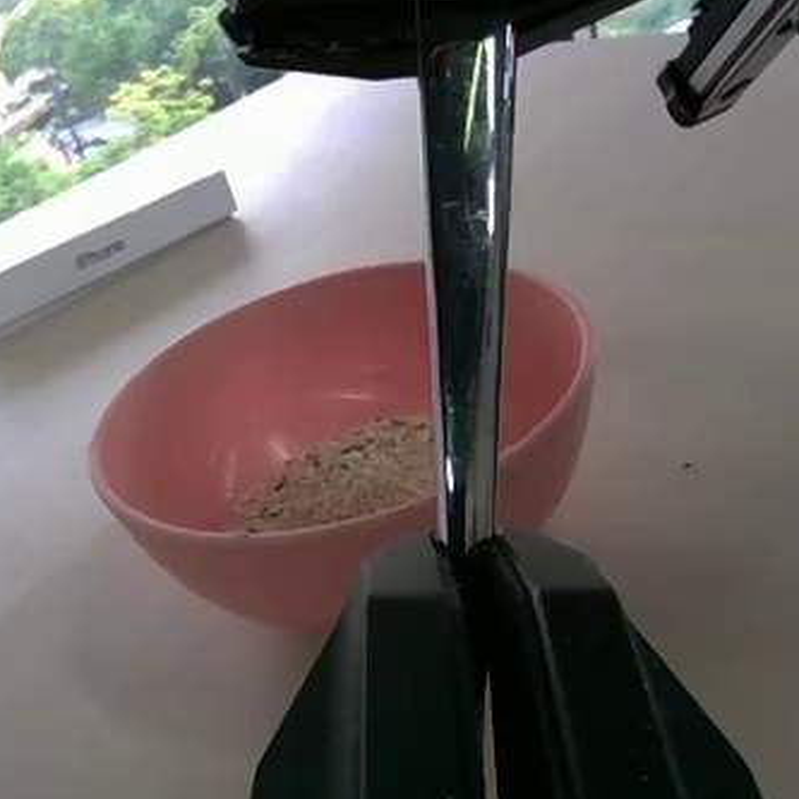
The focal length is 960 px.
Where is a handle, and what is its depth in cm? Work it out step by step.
Pixel: (461, 267)
Edges: (466, 39), (466, 555)
Size in the image = 555 - 39 = 516 px
Real size ≈ 5.2 cm
Depth = focal length · real size / size in the image = 960 · 5.2 / 516 = 9.7 cm
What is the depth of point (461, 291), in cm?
9.8
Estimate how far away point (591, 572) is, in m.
0.079
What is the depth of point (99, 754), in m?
0.225
